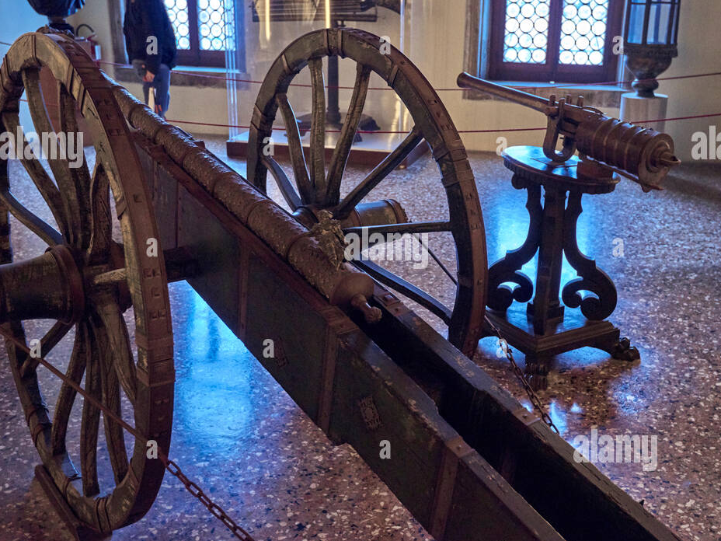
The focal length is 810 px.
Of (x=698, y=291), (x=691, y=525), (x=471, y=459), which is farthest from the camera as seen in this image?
(x=698, y=291)

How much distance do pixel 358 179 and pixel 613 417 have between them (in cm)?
420

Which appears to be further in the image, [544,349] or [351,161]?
[351,161]

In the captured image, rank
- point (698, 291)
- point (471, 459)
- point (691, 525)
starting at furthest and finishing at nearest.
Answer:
point (698, 291)
point (691, 525)
point (471, 459)

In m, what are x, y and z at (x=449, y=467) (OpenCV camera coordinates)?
(0.18, 0.39, 1.62)

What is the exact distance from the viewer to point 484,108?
845 cm

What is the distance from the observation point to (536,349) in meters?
3.50

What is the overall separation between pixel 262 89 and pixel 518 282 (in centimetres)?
147

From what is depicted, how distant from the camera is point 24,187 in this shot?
6795 mm

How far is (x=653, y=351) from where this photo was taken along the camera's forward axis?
3.75 meters

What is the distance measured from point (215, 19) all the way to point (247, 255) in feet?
25.7

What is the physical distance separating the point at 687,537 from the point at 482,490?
50.9 inches

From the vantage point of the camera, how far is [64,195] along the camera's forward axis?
219 cm

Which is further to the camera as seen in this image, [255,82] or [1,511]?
[255,82]

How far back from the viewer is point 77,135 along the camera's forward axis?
2144mm

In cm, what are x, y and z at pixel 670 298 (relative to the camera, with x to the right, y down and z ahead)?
(169, 15, 439)

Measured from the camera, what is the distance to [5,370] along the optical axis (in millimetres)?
3587

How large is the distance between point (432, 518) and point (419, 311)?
2.58 m

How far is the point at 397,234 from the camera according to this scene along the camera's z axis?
3043 mm

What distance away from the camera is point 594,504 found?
163 centimetres

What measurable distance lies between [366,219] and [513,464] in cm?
139

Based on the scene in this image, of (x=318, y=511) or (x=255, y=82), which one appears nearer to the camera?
(x=318, y=511)

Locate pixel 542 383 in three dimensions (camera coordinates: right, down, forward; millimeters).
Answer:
(772, 479, 3423)
